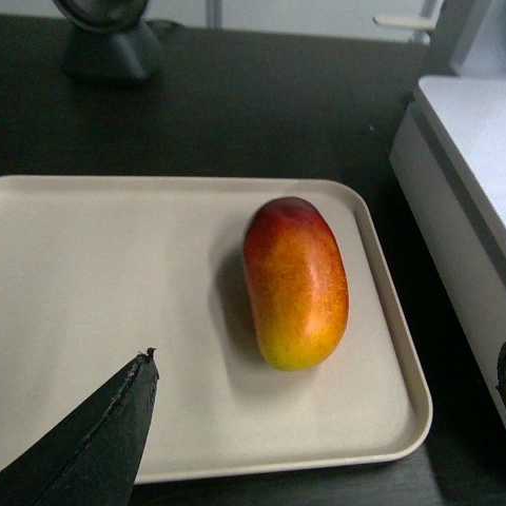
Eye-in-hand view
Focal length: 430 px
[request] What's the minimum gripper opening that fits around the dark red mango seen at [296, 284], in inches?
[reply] Approximately 2.2 inches
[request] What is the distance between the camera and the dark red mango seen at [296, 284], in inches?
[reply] Approximately 8.9 inches
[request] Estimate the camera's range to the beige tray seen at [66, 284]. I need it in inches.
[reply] Approximately 10.9 inches
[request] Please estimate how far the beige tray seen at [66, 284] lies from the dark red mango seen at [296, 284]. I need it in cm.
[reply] Approximately 15.7 centimetres
